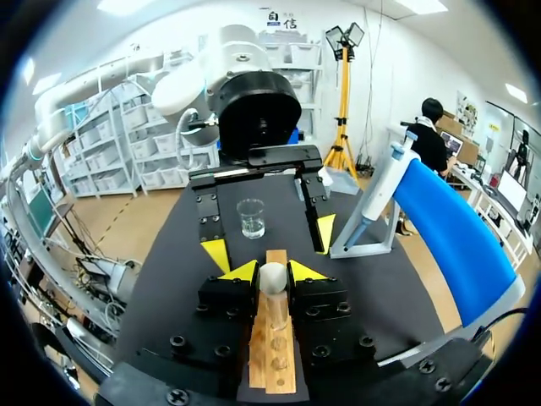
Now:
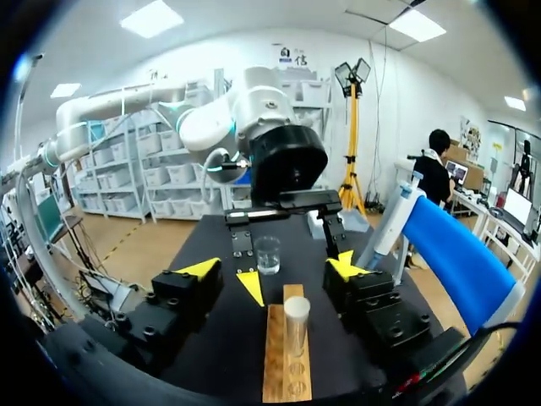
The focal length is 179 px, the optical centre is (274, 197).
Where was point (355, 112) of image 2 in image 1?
[346, 74]
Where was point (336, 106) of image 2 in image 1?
[326, 68]
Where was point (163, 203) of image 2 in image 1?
[153, 174]
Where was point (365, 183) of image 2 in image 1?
[357, 145]
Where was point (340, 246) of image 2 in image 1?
[319, 209]
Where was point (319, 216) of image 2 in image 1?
[296, 175]
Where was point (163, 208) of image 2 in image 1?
[153, 179]
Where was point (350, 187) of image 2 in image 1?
[341, 149]
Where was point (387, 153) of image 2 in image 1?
[380, 118]
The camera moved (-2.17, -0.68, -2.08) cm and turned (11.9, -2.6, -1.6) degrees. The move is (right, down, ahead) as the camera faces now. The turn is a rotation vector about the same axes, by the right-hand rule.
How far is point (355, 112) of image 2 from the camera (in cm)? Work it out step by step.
In image 1: (346, 74)
Lens distortion: too large to triangulate
Depth by eye ~ 152.4 cm
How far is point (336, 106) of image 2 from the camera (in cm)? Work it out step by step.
In image 1: (326, 68)
Lens distortion: too large to triangulate
Depth by eye ~ 200.9 cm
